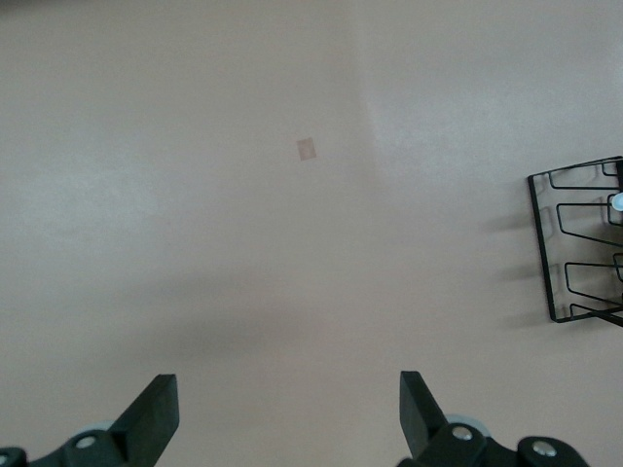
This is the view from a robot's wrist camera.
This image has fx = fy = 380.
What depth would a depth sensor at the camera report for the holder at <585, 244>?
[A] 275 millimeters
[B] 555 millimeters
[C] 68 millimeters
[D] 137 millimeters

[B]

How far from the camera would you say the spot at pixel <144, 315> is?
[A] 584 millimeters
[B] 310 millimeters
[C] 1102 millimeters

[A]

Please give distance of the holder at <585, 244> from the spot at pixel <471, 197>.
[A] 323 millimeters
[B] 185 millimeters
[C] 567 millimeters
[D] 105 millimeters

[B]

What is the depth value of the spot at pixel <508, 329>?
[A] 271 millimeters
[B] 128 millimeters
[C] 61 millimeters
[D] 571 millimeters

[D]

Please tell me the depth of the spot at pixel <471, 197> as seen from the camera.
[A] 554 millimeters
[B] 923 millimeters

[A]

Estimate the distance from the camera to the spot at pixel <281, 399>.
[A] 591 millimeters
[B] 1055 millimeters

[A]

